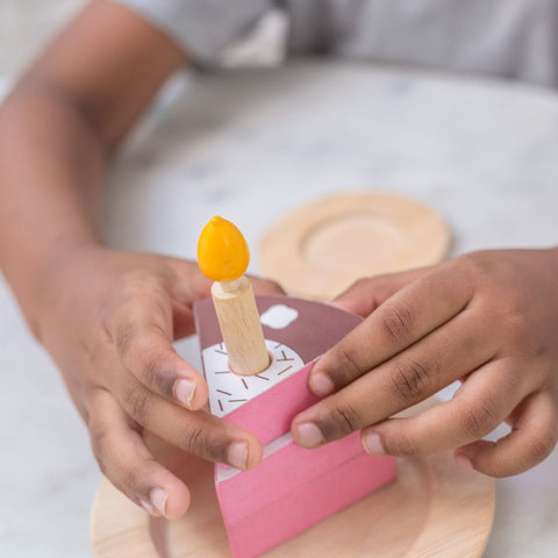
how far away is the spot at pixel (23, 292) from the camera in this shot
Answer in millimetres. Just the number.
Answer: 504
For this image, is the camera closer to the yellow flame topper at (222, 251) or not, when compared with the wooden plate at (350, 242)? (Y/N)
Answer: Y.
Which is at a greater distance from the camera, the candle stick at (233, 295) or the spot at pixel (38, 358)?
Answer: spot at pixel (38, 358)
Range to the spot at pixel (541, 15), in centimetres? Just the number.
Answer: 66.6
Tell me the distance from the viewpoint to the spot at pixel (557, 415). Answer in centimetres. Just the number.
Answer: 38.4
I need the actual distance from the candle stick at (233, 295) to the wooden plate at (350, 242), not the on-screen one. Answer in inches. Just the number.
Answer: 7.5
